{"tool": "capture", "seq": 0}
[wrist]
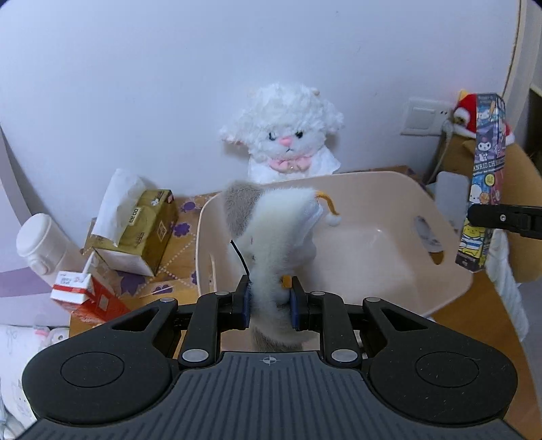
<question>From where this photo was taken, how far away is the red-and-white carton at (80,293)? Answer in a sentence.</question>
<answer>The red-and-white carton at (80,293) sits about 199 mm away.</answer>
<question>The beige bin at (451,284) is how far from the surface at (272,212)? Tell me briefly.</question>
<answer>approx 262 mm</answer>
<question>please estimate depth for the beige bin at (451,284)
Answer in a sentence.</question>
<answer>It's about 247 mm away.</answer>
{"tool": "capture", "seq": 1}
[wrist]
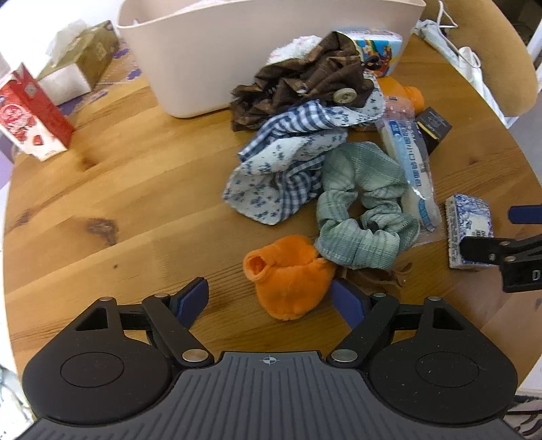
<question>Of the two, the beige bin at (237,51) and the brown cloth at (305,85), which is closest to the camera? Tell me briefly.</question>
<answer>Closer: the brown cloth</answer>
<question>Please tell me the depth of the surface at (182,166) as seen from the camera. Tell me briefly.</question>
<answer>About 210 mm from the camera.</answer>
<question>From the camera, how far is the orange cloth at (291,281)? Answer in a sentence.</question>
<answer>I'd say 149 mm.</answer>
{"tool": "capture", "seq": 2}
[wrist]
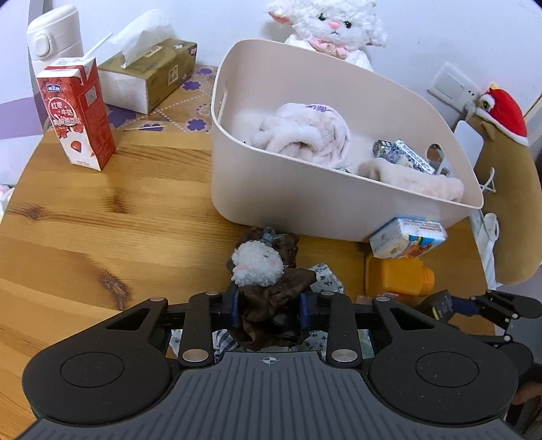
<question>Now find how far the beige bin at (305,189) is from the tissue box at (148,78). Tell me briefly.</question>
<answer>Around 246 mm.</answer>
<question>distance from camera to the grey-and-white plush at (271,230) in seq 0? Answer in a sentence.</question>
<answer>The depth is 133 mm.</answer>
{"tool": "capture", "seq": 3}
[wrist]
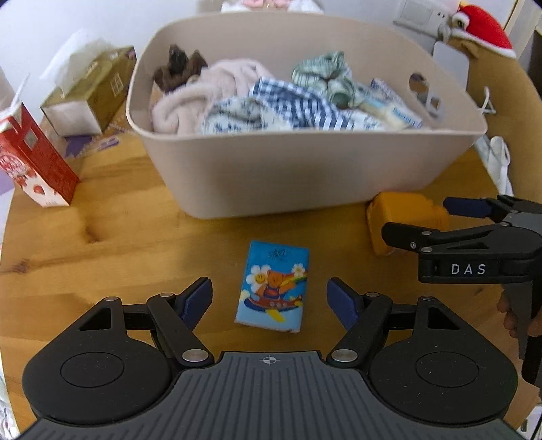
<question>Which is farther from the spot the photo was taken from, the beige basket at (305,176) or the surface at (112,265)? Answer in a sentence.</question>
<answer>The surface at (112,265) is further away.</answer>
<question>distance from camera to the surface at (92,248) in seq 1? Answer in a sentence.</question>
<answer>It's about 184 mm away.</answer>
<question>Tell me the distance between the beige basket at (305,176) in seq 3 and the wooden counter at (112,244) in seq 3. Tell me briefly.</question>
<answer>approx 187 mm</answer>
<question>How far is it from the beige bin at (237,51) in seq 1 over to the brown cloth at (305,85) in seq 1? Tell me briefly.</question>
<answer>About 76 mm, straight-line.</answer>
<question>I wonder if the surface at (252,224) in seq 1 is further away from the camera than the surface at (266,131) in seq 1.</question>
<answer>Yes.</answer>
